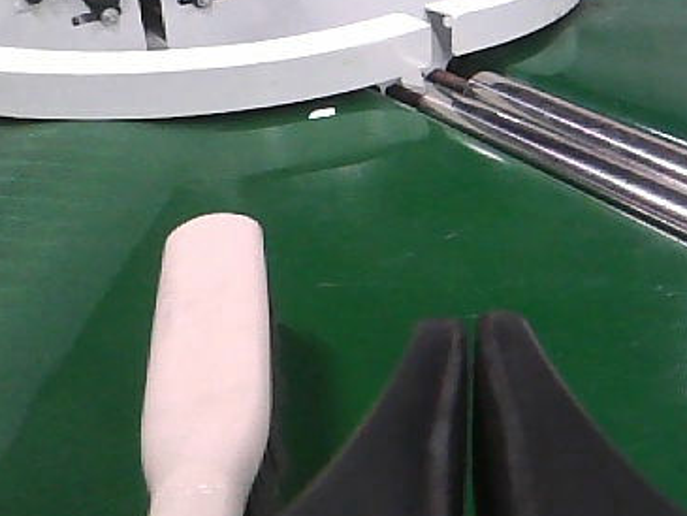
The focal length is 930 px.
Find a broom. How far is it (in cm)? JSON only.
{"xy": [206, 381], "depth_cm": 28.1}
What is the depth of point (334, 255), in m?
0.456
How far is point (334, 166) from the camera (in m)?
0.543
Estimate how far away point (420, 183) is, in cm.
52.2
